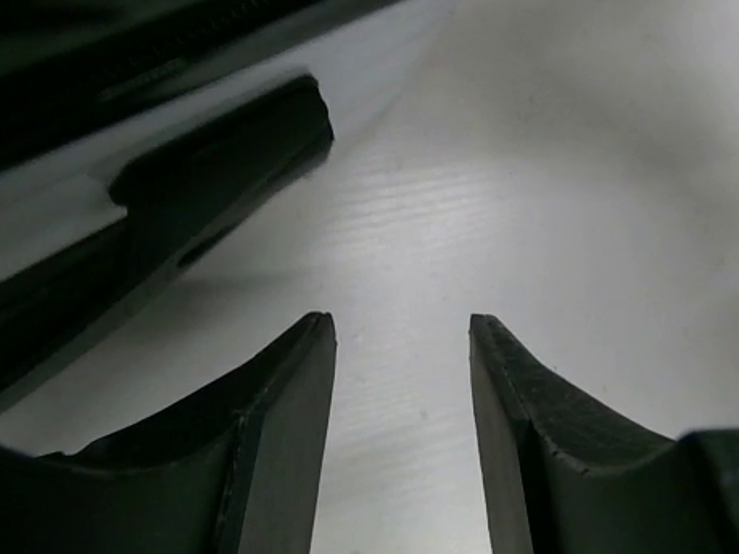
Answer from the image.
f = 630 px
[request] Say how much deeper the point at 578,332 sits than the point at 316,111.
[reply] 9.1 cm.
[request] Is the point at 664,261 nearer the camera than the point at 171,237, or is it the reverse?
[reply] The point at 171,237.
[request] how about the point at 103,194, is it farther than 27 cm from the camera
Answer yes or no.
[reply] No.
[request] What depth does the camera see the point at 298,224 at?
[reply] 21.4 cm.
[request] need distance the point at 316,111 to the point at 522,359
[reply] 7.1 cm.
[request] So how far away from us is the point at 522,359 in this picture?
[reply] 10.9 cm.
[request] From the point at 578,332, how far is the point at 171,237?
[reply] 15.9 cm.
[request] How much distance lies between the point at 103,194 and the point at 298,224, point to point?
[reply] 9.3 cm.
